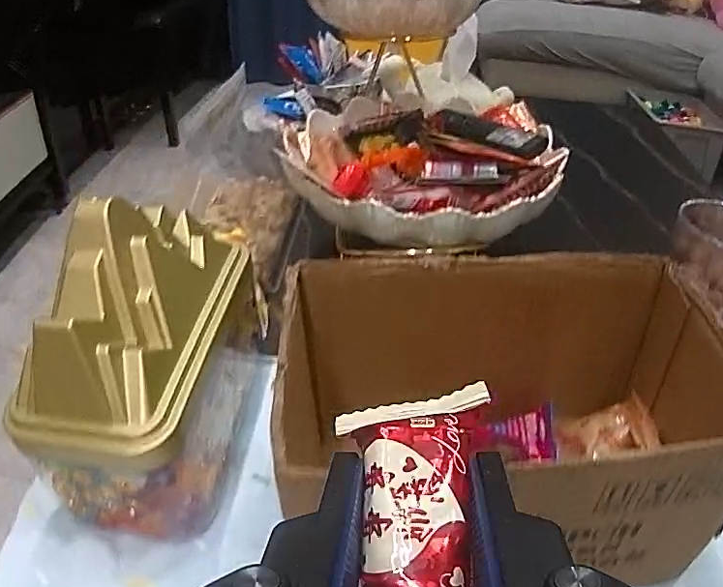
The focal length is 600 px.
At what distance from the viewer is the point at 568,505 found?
236 millimetres

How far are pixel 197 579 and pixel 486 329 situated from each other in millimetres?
243

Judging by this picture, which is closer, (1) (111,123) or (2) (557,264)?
(2) (557,264)

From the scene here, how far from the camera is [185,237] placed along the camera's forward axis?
1.328ft

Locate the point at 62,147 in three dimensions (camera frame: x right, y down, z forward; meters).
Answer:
(-0.996, -0.486, 1.757)

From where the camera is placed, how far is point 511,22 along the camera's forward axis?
173.5 centimetres

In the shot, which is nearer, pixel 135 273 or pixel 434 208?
pixel 135 273

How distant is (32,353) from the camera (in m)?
0.300

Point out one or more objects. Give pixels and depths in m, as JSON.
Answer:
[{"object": "two-tier bowl stand", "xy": [423, 175], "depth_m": 0.522}, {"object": "open cardboard box", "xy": [713, 378], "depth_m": 0.286}, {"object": "red snack packet", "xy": [413, 523], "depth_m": 0.102}]

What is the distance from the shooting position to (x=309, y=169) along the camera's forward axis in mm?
512

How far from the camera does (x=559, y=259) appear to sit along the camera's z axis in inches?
13.32

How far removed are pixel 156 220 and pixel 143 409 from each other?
0.145m

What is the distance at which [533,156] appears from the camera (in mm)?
549

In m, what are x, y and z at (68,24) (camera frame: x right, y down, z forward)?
(-0.871, -0.786, 1.466)

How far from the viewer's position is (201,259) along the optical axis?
40.2 cm

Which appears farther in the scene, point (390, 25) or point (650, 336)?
point (390, 25)

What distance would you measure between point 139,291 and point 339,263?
0.398ft

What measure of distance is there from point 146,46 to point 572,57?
1396mm
